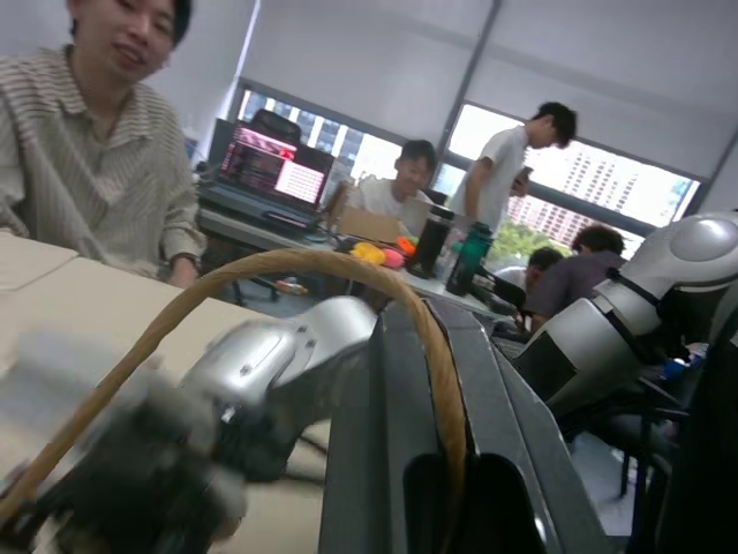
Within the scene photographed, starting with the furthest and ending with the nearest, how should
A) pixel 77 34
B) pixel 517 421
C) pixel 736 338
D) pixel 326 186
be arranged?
1. pixel 326 186
2. pixel 77 34
3. pixel 736 338
4. pixel 517 421

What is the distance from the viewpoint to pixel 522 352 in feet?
1.164

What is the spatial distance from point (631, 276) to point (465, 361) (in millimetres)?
300

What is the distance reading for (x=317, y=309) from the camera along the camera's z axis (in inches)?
10.74

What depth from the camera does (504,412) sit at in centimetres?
6.3

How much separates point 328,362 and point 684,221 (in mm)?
266

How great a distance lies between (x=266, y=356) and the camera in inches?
9.53

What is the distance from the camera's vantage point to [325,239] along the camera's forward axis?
137.3 centimetres

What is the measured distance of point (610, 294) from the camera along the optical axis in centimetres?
31.9

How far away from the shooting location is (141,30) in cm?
80.1

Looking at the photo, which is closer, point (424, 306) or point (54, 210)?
point (424, 306)

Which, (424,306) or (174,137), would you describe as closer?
(424,306)

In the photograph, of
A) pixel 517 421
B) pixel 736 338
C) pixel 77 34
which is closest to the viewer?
pixel 517 421

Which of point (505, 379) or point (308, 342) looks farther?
point (308, 342)

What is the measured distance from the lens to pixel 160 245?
1.072 metres

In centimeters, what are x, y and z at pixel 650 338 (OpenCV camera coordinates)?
(18.6, 3.9, 29.7)

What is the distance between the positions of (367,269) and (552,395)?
0.283 meters

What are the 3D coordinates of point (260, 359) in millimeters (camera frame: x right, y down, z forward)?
(-56, 42, 239)

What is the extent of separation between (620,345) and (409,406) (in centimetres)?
29.0

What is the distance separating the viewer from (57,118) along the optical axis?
84.2cm

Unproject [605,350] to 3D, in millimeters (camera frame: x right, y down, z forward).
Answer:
(159, 47, 303)

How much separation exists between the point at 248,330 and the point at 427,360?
0.679 ft

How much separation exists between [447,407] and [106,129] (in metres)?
1.040
